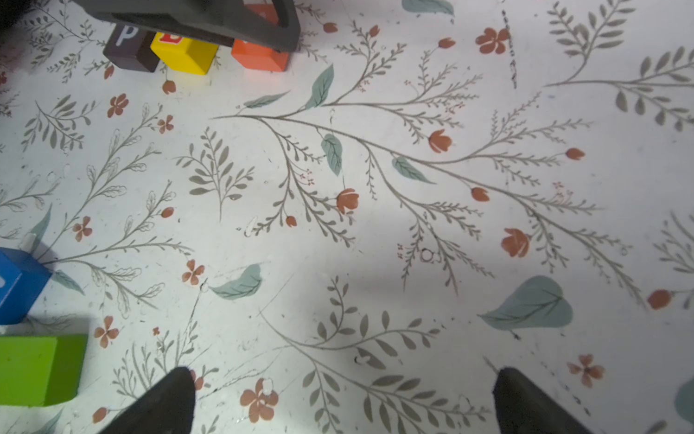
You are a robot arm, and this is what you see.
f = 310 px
the surface at (590, 393) compared to the surface at (296, 57), nearer: the surface at (590, 393)
the surface at (353, 85) depth from viewpoint: 17.6 cm
the surface at (86, 286) depth (from camera): 17.6 cm
depth of the surface at (393, 300): 14.1 cm
the surface at (223, 265) depth: 16.3 cm
the surface at (113, 390) distance to camera: 15.6 cm
d(the surface at (590, 393), the surface at (113, 390)): 21.3 cm
